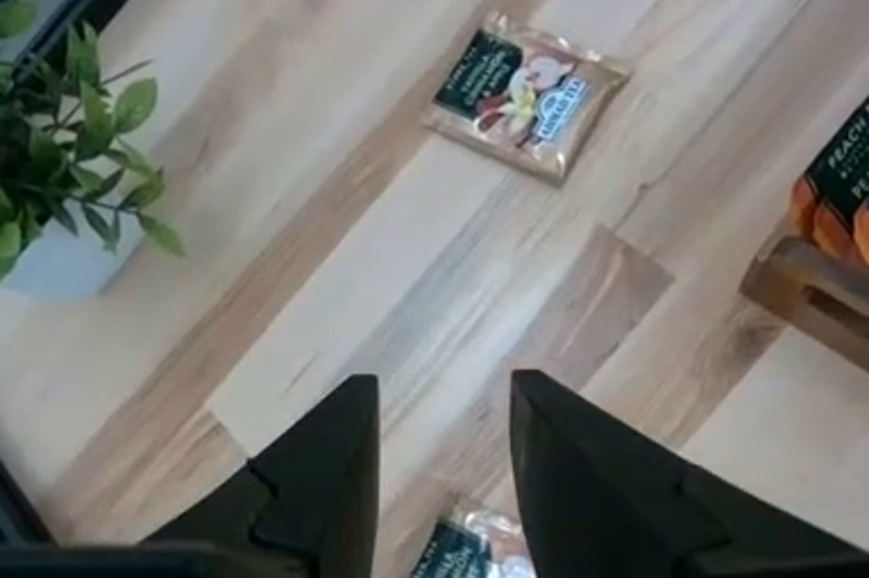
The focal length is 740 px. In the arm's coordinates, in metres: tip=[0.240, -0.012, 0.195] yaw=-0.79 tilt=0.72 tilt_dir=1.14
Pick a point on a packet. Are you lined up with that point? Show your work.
Packet: at (529, 89)
Spot straight below the gripper: (559, 479)
Error right in the picture ≈ 0.001 m
Error up in the picture ≈ 0.173 m
Picture right, in the arm's axes = (cos(yaw), sin(yaw)) = (cos(-0.79), sin(-0.79)) = (0.704, -0.710)
Picture up, in the arm's axes = (-sin(yaw), cos(yaw)) = (0.710, 0.704)
Move = error right · picture right + error up · picture up = 0.001 · (0.704, -0.710) + 0.173 · (0.710, 0.704) = (0.124, 0.121) m
Goal = tip + move = (0.240, -0.012) + (0.124, 0.121) = (0.364, 0.109) m
Length of the move = √(0.124² + 0.121²) = 0.173 m
Lined up (within 0.02 m)? 0.173 ≥ 0.02, so no
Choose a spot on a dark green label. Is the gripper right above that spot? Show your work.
Dark green label: at (479, 78)
Spot straight below the gripper: (559, 479)
Error right in the picture ≈ -0.022 m
Error up in the picture ≈ 0.185 m
Picture right, in the arm's axes = (cos(yaw), sin(yaw)) = (cos(-0.79), sin(-0.79)) = (0.704, -0.710)
Picture up, in the arm's axes = (-sin(yaw), cos(yaw)) = (0.710, 0.704)
Move = error right · picture right + error up · picture up = -0.022 · (0.704, -0.710) + 0.185 · (0.710, 0.704) = (0.116, 0.146) m
Goal = tip + move = (0.240, -0.012) + (0.116, 0.146) = (0.356, 0.134) m
Length of the move = √(0.116² + 0.146²) = 0.186 m
Lined up (within 0.02 m)? 0.186 ≥ 0.02, so no
